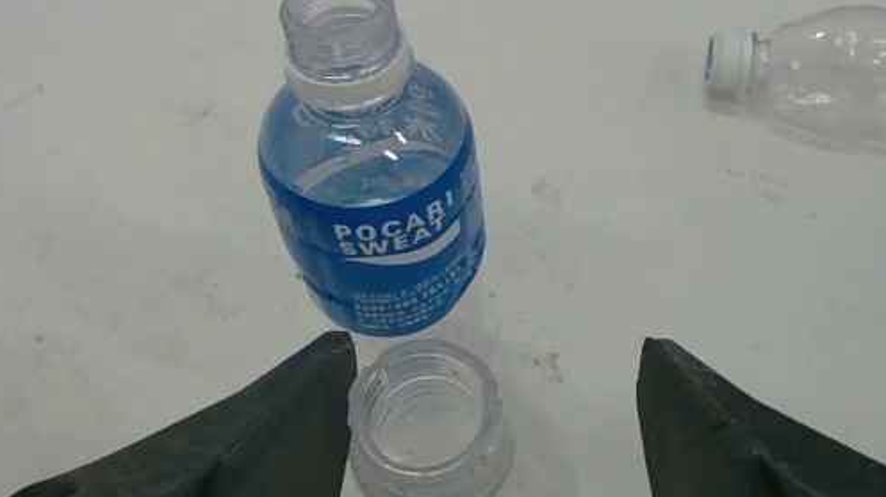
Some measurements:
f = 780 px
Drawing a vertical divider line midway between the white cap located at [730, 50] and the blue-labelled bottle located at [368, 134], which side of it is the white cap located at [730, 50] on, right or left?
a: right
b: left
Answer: a
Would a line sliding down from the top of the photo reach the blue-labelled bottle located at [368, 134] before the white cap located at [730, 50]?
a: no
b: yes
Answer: a
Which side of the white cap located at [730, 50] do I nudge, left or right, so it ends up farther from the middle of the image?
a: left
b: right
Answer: a
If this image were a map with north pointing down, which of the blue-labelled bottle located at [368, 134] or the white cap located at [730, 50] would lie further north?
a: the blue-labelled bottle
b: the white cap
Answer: a
